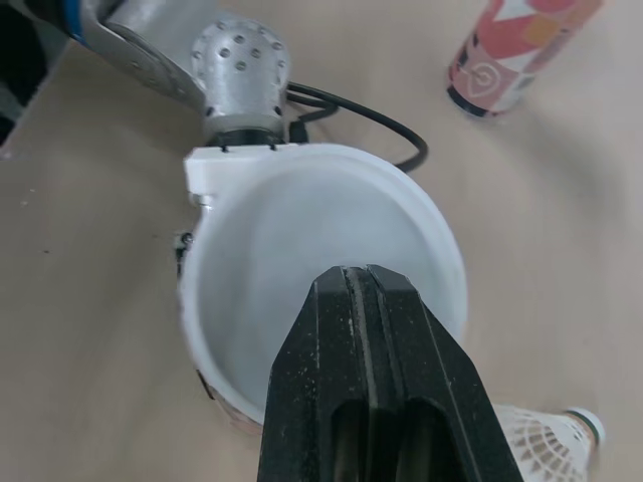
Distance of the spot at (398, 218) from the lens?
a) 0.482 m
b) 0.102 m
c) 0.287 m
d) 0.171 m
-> b)
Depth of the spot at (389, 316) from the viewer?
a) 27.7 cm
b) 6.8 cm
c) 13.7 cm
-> b)
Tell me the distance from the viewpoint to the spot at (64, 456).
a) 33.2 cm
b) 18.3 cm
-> b)
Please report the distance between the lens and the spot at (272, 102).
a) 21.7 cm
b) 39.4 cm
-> a)
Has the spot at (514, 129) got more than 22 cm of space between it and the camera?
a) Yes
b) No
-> a)
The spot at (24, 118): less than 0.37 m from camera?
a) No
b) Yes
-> b)
